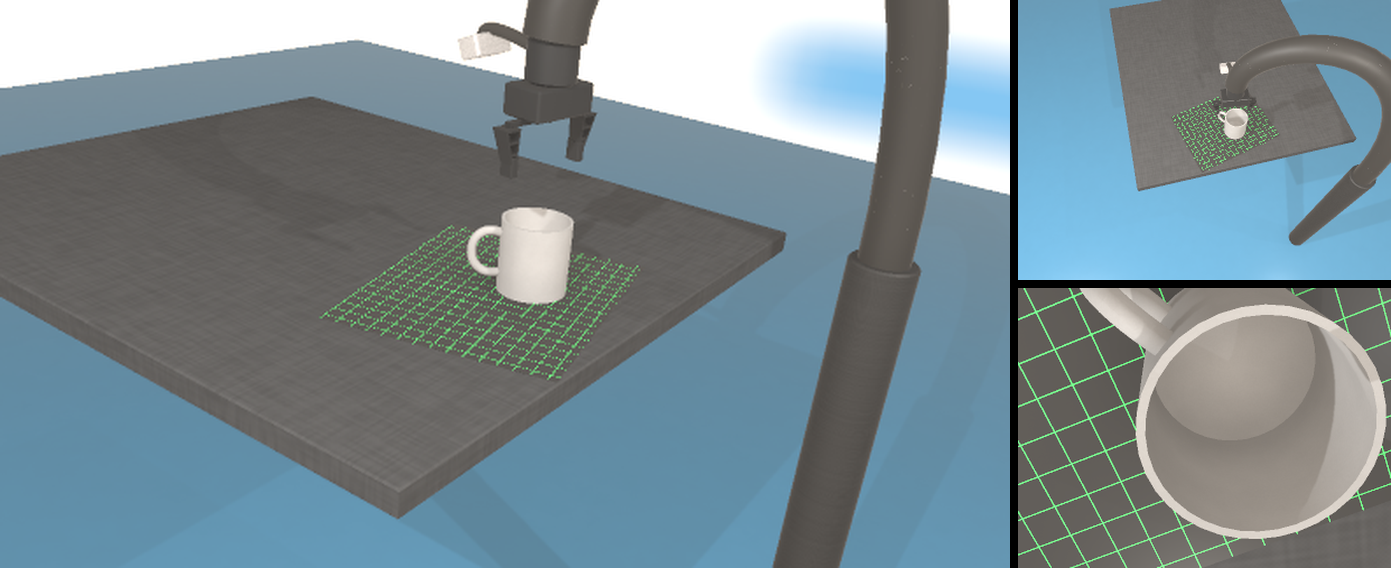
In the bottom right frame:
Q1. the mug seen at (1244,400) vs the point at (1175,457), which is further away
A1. the mug seen at (1244,400)

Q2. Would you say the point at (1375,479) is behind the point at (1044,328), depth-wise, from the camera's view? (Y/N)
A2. Y

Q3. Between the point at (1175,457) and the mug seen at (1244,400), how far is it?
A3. approx. 2.2 inches

